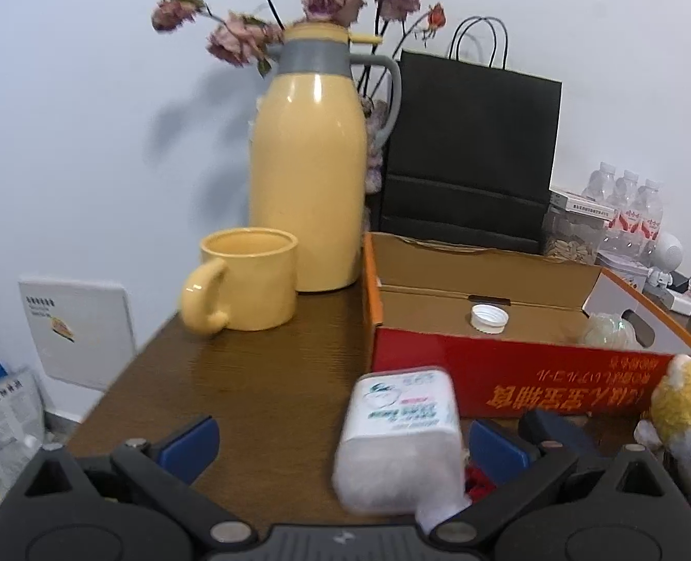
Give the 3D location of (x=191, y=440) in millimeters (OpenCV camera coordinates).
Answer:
(-51, 51, 110)

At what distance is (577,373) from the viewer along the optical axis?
233mm

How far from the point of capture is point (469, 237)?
0.57 m

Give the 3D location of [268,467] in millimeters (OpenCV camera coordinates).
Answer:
(-46, 110, 204)

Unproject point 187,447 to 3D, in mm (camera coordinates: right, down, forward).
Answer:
(-51, 52, 107)

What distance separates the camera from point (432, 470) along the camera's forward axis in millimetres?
165

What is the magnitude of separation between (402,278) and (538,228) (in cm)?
26.5

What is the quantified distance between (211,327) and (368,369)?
15.2 centimetres

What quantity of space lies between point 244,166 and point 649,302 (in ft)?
2.18

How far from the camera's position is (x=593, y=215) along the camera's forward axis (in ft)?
1.60

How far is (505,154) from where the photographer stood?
51.7 cm

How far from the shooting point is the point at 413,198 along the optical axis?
56.0 centimetres

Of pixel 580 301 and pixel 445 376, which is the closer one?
pixel 445 376

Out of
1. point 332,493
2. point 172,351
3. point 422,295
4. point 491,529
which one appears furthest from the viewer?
point 422,295

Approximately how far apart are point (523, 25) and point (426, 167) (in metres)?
0.36

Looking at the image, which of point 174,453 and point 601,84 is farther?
point 601,84

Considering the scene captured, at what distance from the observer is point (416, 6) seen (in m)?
0.40

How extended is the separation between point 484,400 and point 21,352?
1323 mm

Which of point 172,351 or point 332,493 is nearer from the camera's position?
point 332,493

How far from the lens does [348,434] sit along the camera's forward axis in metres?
0.18

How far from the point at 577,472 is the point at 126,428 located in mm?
258

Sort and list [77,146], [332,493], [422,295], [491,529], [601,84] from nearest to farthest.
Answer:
[491,529]
[332,493]
[422,295]
[601,84]
[77,146]

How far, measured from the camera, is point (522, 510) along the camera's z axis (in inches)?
2.41
